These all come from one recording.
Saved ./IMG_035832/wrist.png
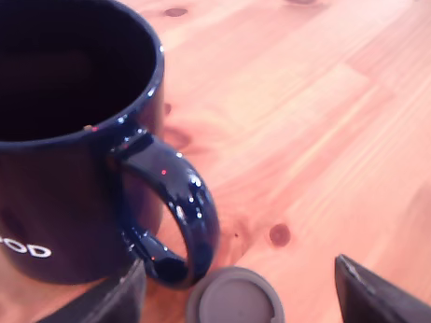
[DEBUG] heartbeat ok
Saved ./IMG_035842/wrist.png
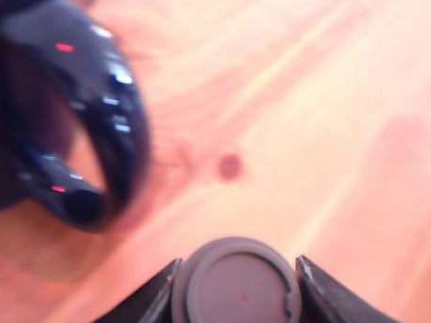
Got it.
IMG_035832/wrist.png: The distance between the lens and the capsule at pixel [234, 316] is 14.5 centimeters.
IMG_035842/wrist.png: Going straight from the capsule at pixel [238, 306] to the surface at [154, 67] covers 12.3 centimeters.
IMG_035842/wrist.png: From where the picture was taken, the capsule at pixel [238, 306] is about 10.5 centimeters away.
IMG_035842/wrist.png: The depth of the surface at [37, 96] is 11.3 centimeters.
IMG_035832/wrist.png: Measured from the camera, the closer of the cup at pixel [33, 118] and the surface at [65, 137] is the surface at [65, 137].
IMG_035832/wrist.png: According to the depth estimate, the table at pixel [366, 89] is 29.6 centimeters from the camera.
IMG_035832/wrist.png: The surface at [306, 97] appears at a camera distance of 28.5 centimeters.
